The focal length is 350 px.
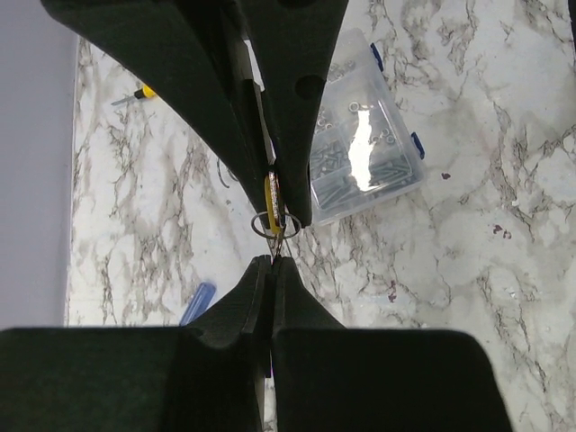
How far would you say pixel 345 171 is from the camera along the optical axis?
1.390 ft

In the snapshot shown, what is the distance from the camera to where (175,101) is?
9.1 centimetres

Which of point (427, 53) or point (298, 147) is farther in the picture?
point (427, 53)

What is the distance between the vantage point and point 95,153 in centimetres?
57.1

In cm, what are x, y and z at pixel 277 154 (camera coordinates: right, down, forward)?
(-0.4, -2.2, 11.7)

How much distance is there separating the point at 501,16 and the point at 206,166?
1.340 ft

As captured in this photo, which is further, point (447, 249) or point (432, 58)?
point (432, 58)

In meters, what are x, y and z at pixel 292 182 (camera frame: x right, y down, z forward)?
(0.001, -0.014, 0.128)

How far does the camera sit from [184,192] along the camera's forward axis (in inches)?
20.03

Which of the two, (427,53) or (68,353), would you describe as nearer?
(68,353)

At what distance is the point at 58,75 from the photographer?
58.2 centimetres

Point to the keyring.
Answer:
(259, 222)

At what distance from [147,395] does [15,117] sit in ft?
2.106

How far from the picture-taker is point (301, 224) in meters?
0.154

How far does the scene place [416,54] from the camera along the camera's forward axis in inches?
16.82

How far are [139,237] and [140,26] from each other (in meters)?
0.506

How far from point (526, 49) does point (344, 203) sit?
265 mm

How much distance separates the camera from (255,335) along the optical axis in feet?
0.237
